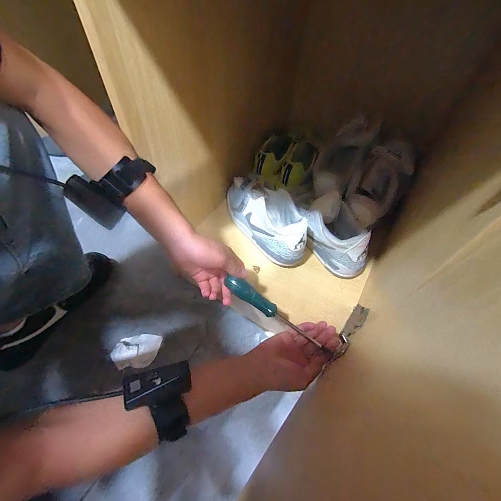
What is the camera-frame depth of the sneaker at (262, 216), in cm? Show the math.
Edge pixels: (233, 180), (304, 254)
Real size across the view ≈ 22.5 cm
Size in pixels = sqrt((304 - 233)^2 + (254 - 180)^2) = 103 px
Focal length ≈ 250 px
Depth = focal length * real size / size in pixels = 250 * 22.5 / 103 = 54.6 cm
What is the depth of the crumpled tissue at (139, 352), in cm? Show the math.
Edge pixels: (109, 355), (161, 344)
Real size across the view ≈ 10.7 cm
Size in pixels = sqrt((161 - 109)^2 + (355 - 344)^2) = 53 px
Depth = focal length * real size / size in pixels = 250 * 10.7 / 53 = 50.5 cm
